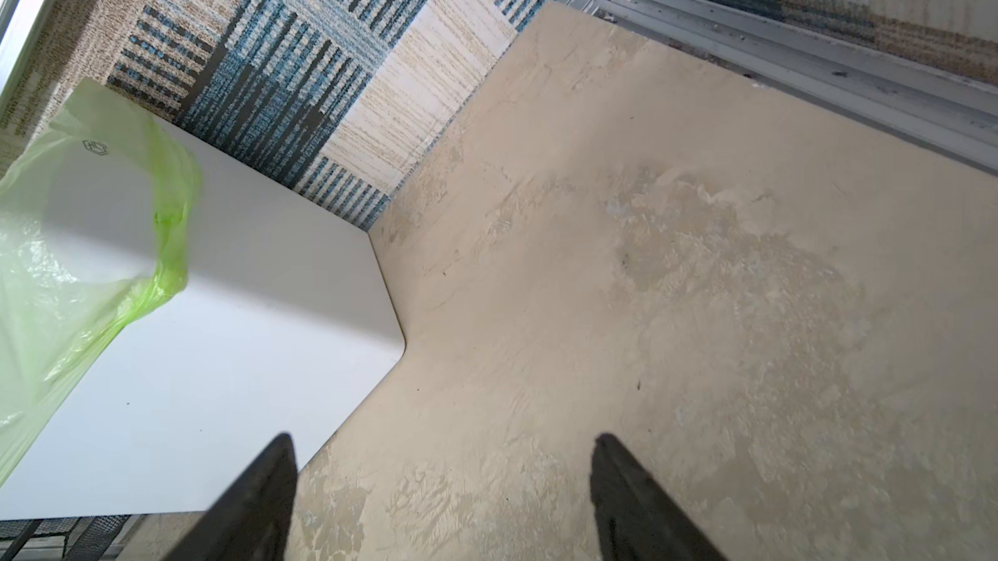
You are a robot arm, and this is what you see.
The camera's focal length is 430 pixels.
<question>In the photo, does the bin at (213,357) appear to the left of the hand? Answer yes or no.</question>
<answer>yes</answer>
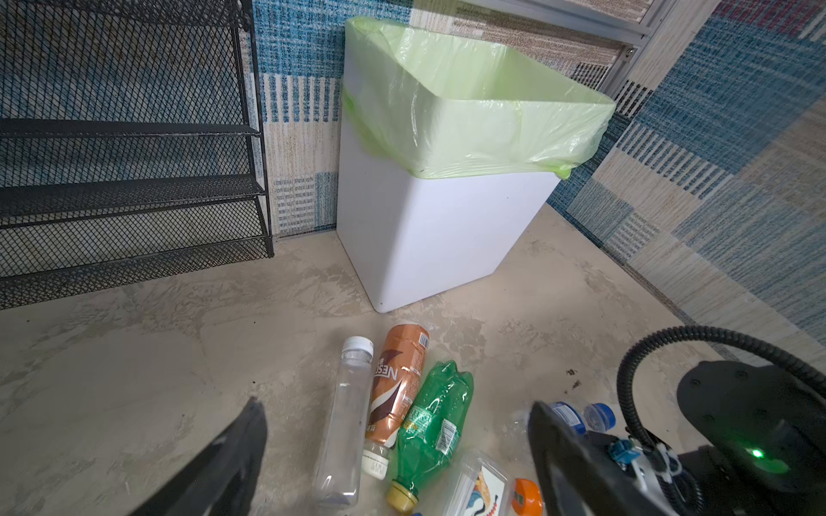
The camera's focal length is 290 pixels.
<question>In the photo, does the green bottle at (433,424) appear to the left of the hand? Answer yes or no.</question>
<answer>no</answer>
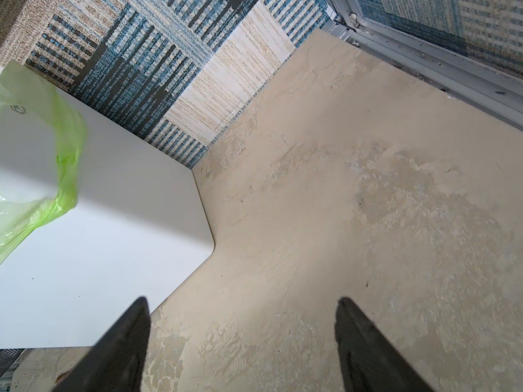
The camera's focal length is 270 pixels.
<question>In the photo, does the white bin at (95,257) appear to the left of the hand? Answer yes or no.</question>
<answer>yes</answer>
